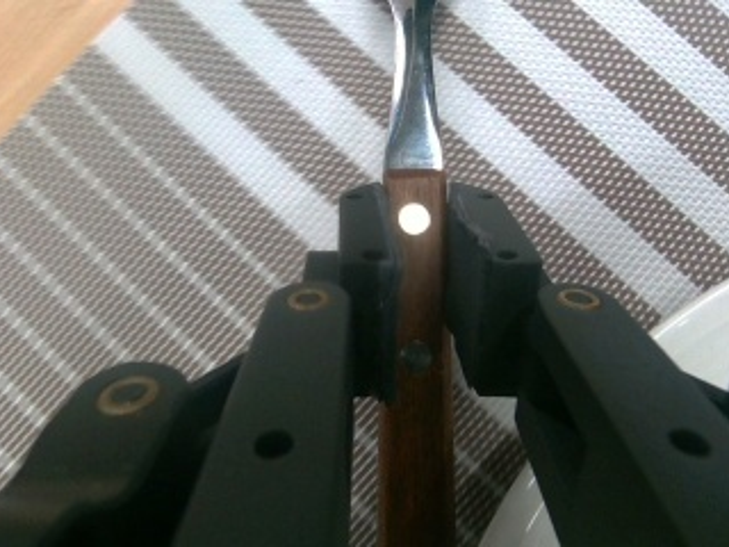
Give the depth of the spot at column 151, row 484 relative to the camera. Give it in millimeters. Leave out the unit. 55
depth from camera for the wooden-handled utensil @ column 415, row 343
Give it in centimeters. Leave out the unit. 9.9
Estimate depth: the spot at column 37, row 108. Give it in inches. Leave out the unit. 5.1
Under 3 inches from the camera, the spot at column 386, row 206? no
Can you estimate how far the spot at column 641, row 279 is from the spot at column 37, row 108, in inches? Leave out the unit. 6.2
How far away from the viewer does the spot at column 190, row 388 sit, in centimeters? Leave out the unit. 6.8
